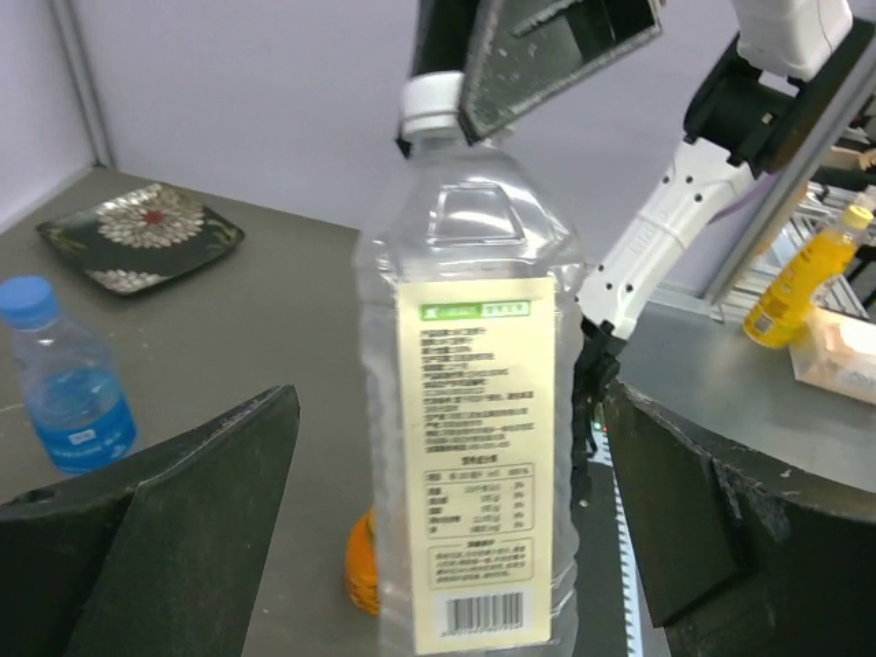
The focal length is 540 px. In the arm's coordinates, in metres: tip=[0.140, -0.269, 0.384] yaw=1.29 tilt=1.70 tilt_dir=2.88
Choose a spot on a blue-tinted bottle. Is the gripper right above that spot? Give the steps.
Blue-tinted bottle: at (71, 389)
Where the gripper would land: (431, 476)
Gap right in the picture ~ -0.251 m
Gap up in the picture ~ 0.157 m
Picture right, in the arm's axes = (cos(yaw), sin(yaw)) = (cos(1.29), sin(1.29)) = (0.277, 0.961)
Picture up, in the arm's axes = (-sin(yaw), cos(yaw)) = (-0.961, 0.277)
Move = gap right * picture right + gap up * picture up = -0.251 * (0.277, 0.961) + 0.157 * (-0.961, 0.277) = (-0.220, -0.198) m
New position = tip + move = (0.140, -0.269) + (-0.220, -0.198) = (-0.080, -0.467) m
Distance to move = sqrt((-0.220)**2 + (-0.198)**2) = 0.296 m
Lined up (within 0.02 m)? 0.296 >= 0.02, so no
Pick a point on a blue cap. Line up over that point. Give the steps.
Blue cap: at (29, 304)
Where the gripper would land: (431, 476)
Gap right in the picture ~ -0.256 m
Gap up in the picture ~ 0.162 m
Picture right, in the arm's axes = (cos(yaw), sin(yaw)) = (cos(1.29), sin(1.29)) = (0.277, 0.961)
Picture up, in the arm's axes = (-sin(yaw), cos(yaw)) = (-0.961, 0.277)
Move = gap right * picture right + gap up * picture up = -0.256 * (0.277, 0.961) + 0.162 * (-0.961, 0.277) = (-0.227, -0.201) m
New position = tip + move = (0.140, -0.269) + (-0.227, -0.201) = (-0.087, -0.470) m
Distance to move = sqrt((-0.227)**2 + (-0.201)**2) = 0.303 m
Lined up to begin with (within 0.02 m)? 0.303 >= 0.02, so no
